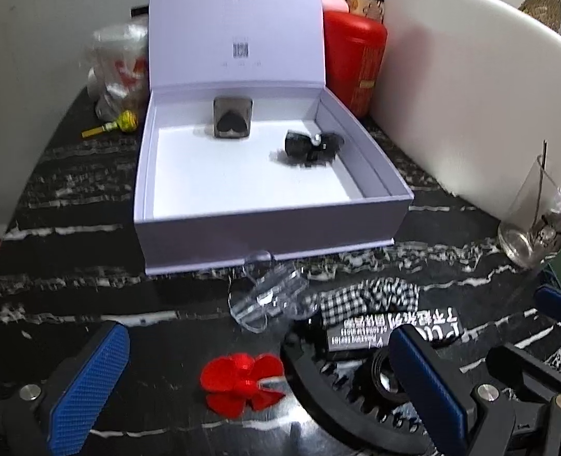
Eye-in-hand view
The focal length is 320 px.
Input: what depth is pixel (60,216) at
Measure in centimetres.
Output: That's 26.6 cm.
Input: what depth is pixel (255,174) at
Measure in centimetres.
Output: That's 33.6 cm.
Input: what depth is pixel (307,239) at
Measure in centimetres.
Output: That's 25.9 cm.
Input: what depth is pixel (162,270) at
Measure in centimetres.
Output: That's 24.1 cm.
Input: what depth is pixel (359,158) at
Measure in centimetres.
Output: That's 33.5 cm.
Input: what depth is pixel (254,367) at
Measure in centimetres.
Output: That's 17.1 cm.
